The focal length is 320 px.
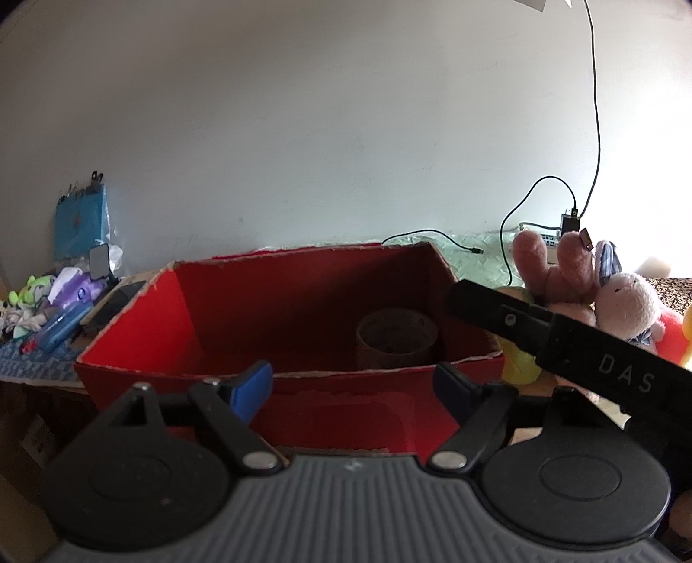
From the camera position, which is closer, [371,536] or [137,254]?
[371,536]

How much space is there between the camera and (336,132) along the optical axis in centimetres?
60.8

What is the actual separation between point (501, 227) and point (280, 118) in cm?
54.2

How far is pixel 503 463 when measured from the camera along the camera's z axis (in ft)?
0.19

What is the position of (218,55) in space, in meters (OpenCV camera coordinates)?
(-0.300, -0.503, 0.515)

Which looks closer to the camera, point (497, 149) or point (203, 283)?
point (203, 283)

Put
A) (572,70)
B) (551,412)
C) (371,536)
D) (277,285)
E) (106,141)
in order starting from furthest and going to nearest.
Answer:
(106,141) → (572,70) → (277,285) → (551,412) → (371,536)

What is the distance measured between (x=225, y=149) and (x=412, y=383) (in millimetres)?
662

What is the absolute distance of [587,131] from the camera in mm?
548

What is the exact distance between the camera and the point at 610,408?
9.26 inches

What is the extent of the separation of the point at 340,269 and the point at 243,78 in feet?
1.75

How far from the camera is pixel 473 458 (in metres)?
0.06

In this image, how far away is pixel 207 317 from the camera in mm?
347

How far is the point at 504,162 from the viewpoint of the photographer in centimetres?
61.3

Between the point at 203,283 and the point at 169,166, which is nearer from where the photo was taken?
the point at 203,283

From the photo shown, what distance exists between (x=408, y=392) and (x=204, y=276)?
25.8cm

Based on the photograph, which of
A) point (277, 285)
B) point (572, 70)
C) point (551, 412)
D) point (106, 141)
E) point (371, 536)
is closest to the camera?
point (371, 536)

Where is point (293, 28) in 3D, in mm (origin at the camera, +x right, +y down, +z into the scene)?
(-130, -528, 490)

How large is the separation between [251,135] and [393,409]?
0.64 metres

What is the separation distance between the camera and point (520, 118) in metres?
0.56

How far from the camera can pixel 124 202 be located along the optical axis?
66.5cm

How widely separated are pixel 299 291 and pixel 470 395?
25.2 cm

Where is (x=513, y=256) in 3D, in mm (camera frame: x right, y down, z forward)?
(156, -31, 295)
